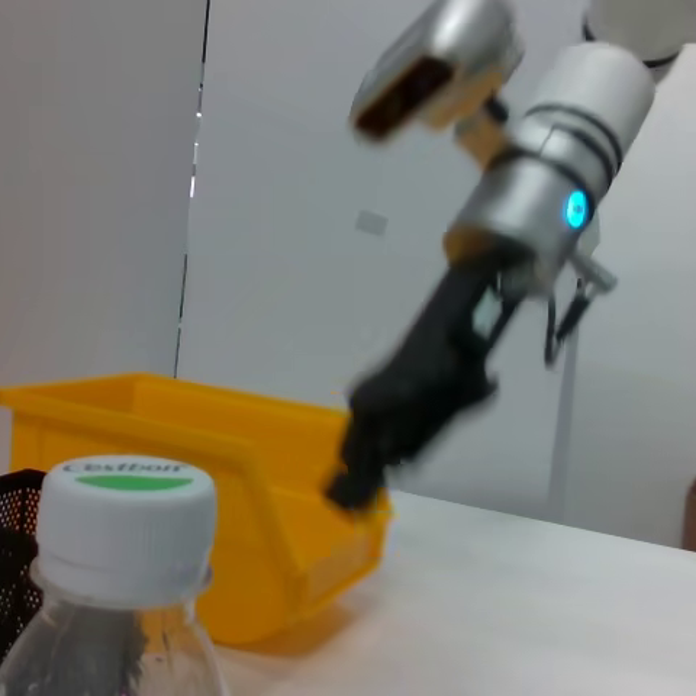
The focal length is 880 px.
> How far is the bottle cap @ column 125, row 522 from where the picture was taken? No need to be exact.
15 centimeters
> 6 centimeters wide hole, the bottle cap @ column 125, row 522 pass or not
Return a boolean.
True
